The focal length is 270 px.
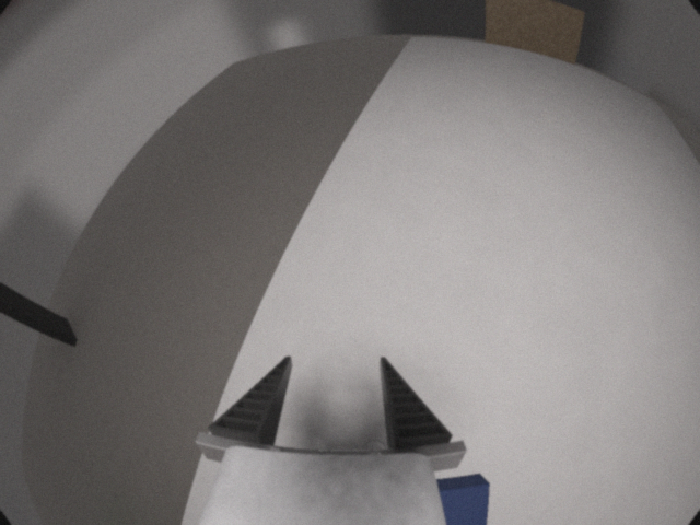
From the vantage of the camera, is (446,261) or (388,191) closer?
(446,261)

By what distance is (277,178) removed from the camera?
1719 mm

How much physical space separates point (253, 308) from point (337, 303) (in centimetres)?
112.1

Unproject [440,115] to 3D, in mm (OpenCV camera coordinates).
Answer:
(163, -266, 411)

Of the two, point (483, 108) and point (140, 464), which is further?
point (140, 464)

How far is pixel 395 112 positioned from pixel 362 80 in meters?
2.384

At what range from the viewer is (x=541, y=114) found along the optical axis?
1.230 ft

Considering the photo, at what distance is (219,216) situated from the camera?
1682 mm

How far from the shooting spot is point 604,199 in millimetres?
266

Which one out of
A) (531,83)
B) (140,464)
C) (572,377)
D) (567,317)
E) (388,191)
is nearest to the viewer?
(572,377)

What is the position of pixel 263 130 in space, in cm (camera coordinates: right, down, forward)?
(-78.7, -119.3, 212.1)

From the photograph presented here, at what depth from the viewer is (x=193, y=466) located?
0.918 meters

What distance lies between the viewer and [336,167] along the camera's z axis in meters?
0.390

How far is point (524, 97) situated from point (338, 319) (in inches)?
22.91

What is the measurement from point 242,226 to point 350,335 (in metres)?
1.502

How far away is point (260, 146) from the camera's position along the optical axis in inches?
78.39

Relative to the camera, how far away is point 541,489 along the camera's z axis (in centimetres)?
14.3
